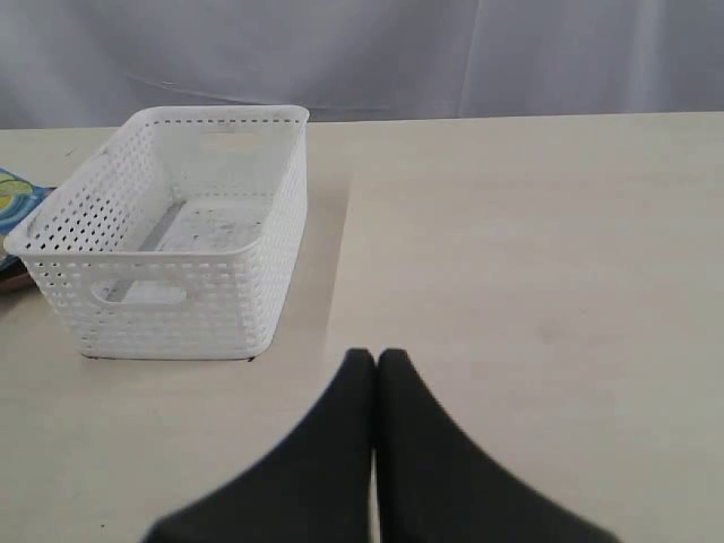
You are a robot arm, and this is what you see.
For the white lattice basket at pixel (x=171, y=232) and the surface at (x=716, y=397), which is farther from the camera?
white lattice basket at pixel (x=171, y=232)
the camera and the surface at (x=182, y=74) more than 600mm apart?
Yes
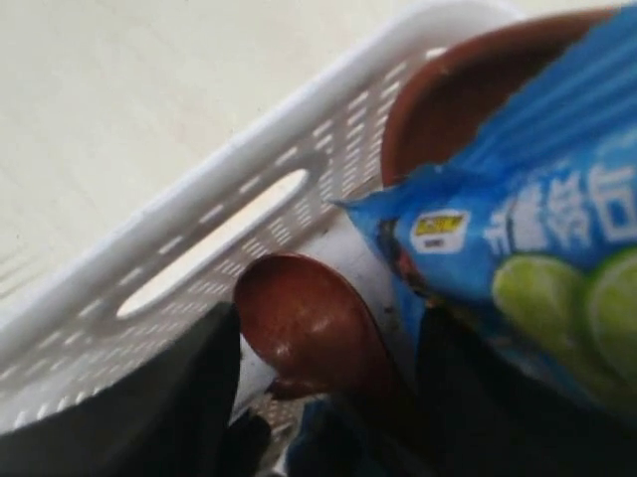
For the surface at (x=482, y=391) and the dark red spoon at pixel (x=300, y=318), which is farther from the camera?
dark red spoon at pixel (x=300, y=318)
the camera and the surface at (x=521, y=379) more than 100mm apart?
No
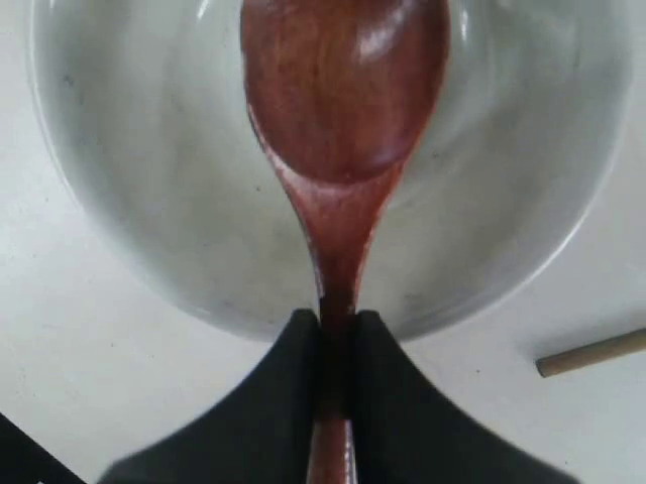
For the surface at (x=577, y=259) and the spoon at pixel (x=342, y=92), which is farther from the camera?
surface at (x=577, y=259)
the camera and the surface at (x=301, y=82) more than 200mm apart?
No
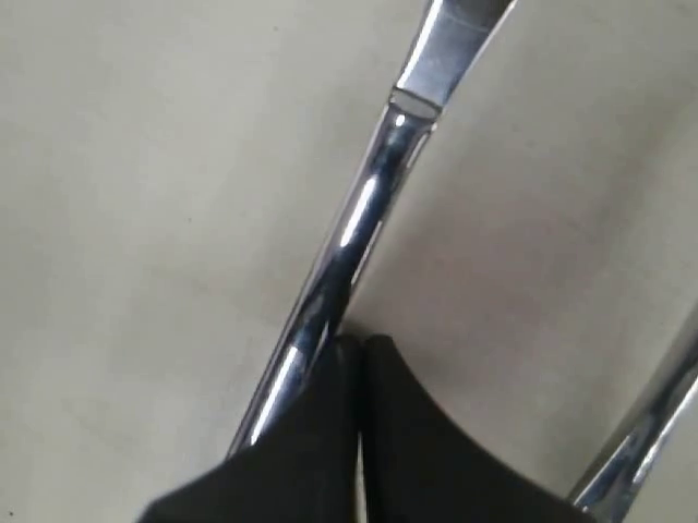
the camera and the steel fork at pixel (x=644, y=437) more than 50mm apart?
Yes
